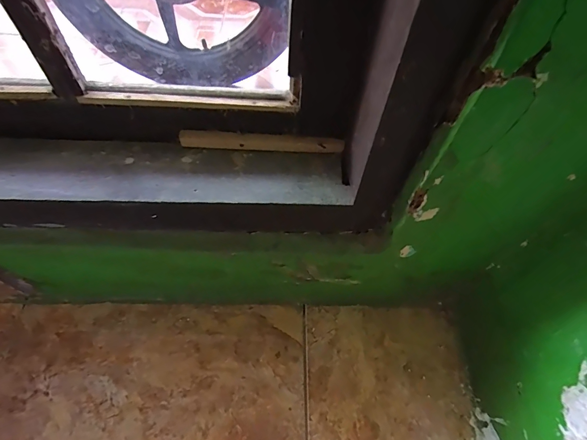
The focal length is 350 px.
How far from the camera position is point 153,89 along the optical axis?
1.100ft

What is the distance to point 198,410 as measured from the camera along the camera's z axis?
1.471 ft

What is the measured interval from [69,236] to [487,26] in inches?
16.40

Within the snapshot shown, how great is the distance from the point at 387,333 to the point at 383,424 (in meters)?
0.116

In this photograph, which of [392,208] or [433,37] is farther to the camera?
[392,208]

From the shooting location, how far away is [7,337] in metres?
0.479

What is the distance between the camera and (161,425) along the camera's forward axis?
1.432ft

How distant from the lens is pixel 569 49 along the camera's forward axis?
0.185m

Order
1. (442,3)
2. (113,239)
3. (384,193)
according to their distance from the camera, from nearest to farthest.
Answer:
(442,3)
(384,193)
(113,239)

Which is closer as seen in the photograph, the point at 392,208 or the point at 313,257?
the point at 392,208

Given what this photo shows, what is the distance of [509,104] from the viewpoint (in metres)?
0.211

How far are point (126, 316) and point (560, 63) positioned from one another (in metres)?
0.542

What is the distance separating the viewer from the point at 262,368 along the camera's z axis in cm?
47.7

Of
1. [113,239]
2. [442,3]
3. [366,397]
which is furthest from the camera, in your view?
[366,397]

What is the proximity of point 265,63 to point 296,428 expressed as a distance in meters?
0.761

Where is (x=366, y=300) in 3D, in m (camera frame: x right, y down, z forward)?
(0.109, 0.121, 0.526)

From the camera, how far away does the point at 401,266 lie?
16.64 inches

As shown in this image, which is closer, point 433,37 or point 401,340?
point 433,37

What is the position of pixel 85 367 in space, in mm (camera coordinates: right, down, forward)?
(-276, 197, 467)

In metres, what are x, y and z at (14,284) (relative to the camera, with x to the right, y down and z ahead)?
(-0.374, 0.086, 0.470)

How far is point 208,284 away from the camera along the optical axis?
0.480m

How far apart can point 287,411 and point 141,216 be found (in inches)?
12.03

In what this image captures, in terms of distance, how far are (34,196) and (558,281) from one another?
0.517 metres
